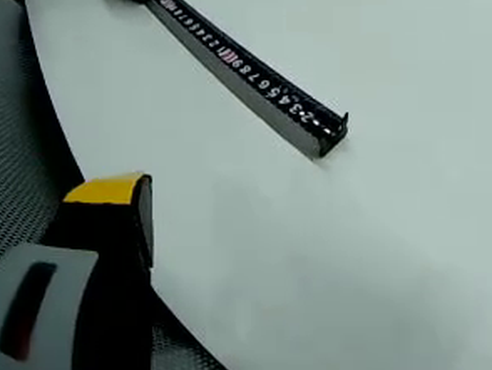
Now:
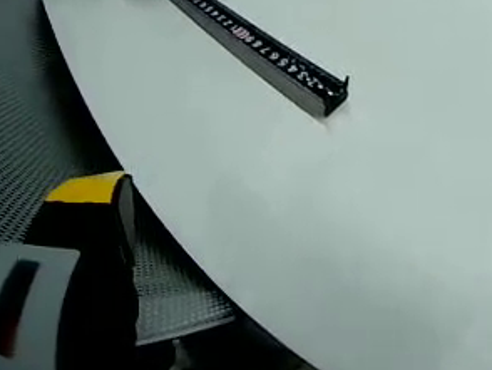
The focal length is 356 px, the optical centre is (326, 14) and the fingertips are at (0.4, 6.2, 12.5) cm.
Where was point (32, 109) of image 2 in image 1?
[12, 134]
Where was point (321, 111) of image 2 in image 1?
[316, 150]
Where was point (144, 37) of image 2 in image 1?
[127, 55]
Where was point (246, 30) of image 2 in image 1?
[234, 53]
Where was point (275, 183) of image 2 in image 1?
[268, 214]
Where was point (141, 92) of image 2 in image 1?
[118, 120]
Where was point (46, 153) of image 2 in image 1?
[24, 183]
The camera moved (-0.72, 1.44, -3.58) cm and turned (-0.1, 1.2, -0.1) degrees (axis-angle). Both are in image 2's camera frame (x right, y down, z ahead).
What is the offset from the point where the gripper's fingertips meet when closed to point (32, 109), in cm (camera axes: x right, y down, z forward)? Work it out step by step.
Same point in image 1: (12, 134)
Lens distortion: too large to triangulate
Depth by eye ≈ 20.7 cm
Right of the camera ≈ -23.8 cm
Down from the camera ≈ 7.7 cm
From the fingertips = (right, down, depth) - fingertips = (-23.8, 7.7, 20.7) - (0.4, 6.2, 12.5) = (-24.2, 1.5, 8.2) cm
Between the fingers? no
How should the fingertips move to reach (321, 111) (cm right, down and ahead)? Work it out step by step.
Same point in image 1: (316, 150)
Lens distortion: too large to triangulate
Depth by eye ≈ 24.3 cm
Right of the camera ≈ -0.3 cm
Down from the camera ≈ 6.8 cm
From the fingertips = (right, down, depth) - fingertips = (-0.3, 6.8, 24.3) - (0.4, 6.2, 12.5) = (-0.7, 0.6, 11.8) cm
Between the fingers? no
